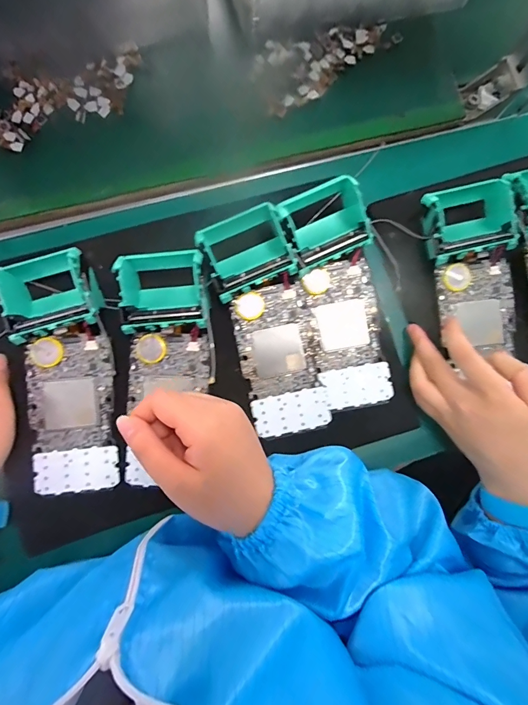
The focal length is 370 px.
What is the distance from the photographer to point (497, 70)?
0.360m

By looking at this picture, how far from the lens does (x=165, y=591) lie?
0.709 feet

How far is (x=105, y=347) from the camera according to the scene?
0.311 m

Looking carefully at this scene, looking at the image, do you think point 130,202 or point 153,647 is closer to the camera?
point 153,647

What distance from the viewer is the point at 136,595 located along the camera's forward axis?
21.5cm

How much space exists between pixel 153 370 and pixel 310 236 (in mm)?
181

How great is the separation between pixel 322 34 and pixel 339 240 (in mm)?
216

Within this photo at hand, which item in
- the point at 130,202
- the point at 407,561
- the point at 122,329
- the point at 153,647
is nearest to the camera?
the point at 153,647

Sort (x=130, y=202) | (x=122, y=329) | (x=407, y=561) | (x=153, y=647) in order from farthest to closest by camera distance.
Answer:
(x=130, y=202)
(x=122, y=329)
(x=407, y=561)
(x=153, y=647)

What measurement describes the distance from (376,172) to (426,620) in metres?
0.364

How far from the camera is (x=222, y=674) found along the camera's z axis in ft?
0.613

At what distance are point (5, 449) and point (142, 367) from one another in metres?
0.116

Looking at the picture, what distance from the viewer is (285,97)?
35.3 cm

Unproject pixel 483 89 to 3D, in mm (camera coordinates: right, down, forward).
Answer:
(219, -263, 370)

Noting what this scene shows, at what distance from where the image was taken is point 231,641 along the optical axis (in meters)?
0.198

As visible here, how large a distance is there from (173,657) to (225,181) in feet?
1.175

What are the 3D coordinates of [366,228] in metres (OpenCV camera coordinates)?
(0.088, -0.106, 0.319)

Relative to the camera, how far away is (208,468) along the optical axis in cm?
21.8

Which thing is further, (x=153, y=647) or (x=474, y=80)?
(x=474, y=80)

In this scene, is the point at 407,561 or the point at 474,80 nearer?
the point at 407,561

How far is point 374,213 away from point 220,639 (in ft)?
1.170

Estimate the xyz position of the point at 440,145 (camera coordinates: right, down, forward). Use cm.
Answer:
(18.1, -21.1, 37.9)

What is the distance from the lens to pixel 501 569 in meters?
0.311
